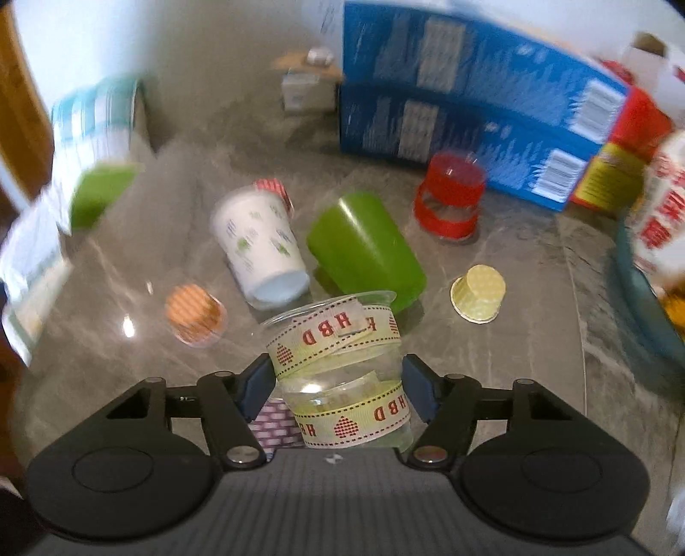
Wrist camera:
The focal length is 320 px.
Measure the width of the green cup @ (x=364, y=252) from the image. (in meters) around 0.068m
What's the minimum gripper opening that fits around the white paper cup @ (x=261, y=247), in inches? around 2.2in
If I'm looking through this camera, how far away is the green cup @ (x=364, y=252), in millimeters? around 223mm
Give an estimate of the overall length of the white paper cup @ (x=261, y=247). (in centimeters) around 10.4cm
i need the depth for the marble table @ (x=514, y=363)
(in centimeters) around 23.9cm
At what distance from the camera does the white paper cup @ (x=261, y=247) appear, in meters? around 0.232m
